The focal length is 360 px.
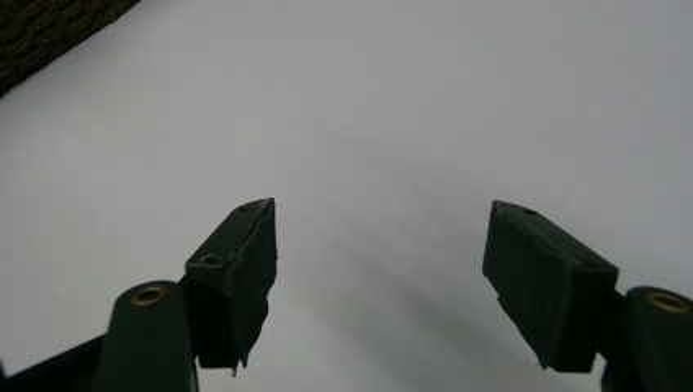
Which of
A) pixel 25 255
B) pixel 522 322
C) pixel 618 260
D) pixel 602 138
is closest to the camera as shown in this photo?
pixel 522 322

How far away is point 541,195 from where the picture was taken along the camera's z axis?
178 mm

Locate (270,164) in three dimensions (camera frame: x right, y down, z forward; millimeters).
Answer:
(-47, -20, 221)

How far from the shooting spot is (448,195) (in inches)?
7.38

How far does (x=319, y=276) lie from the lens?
17.9 centimetres

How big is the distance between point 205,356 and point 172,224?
163mm

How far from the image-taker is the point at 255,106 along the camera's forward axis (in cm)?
24.9

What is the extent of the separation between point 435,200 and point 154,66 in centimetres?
26.1

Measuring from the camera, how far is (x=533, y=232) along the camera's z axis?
78 millimetres

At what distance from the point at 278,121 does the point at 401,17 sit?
0.410ft

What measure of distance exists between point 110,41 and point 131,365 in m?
0.377

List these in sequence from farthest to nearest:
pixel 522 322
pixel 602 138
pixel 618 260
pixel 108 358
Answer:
pixel 602 138 → pixel 618 260 → pixel 522 322 → pixel 108 358

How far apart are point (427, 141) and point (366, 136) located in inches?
1.43

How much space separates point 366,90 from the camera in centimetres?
23.6

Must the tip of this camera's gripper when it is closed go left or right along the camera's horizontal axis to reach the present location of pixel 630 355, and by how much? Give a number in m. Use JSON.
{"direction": "right", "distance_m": 0.037}

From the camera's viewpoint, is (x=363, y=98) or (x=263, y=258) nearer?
(x=263, y=258)

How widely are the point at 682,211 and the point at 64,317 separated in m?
0.318

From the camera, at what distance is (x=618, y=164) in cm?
17.7

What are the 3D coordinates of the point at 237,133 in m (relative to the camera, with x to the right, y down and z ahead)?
(-0.073, -0.042, 0.240)

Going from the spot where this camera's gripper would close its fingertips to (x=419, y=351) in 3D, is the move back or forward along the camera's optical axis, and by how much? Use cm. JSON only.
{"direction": "forward", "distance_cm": 4.2}

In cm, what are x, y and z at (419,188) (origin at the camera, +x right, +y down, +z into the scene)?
(4.0, -0.4, 19.3)

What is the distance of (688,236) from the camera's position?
155 mm

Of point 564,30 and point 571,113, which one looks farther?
point 564,30

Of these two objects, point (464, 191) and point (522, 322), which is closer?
point (522, 322)

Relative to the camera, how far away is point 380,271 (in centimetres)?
17.5

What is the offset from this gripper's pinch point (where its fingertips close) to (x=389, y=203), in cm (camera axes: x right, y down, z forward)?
(1.5, -0.3, 8.0)

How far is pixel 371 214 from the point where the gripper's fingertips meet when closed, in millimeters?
78
